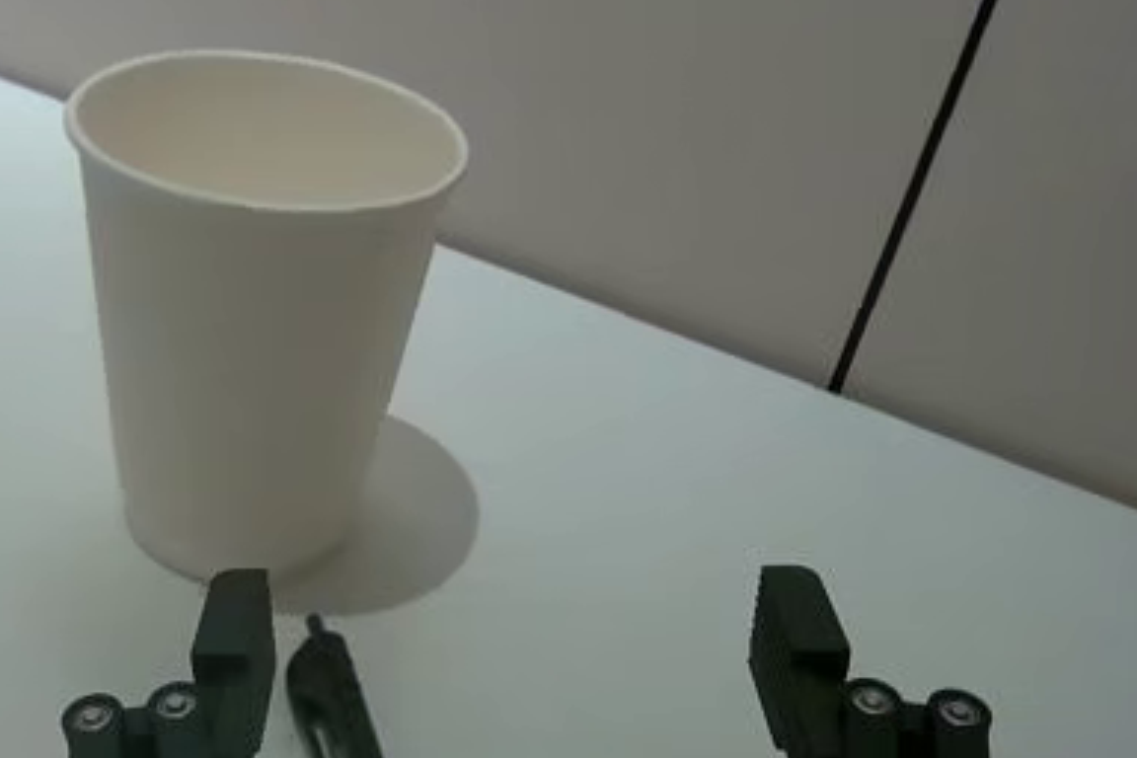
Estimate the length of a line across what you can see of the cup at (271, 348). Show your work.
True span ≈ 14.0 cm
Endpoints: (262, 54), (280, 608)
Span in the image = √((280 − 262)² + (608 − 54)²) = 554 px
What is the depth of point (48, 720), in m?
0.252
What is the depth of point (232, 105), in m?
0.294
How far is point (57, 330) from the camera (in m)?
0.378
